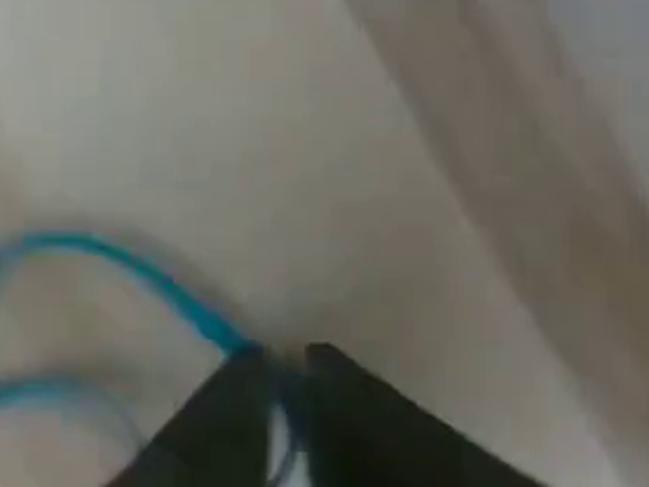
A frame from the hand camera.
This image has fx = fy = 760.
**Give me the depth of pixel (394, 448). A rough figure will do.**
7 centimeters

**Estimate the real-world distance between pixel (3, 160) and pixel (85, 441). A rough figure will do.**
5 centimeters

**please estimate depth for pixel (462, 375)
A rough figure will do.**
11 centimeters

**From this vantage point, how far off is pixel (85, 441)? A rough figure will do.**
12 centimeters

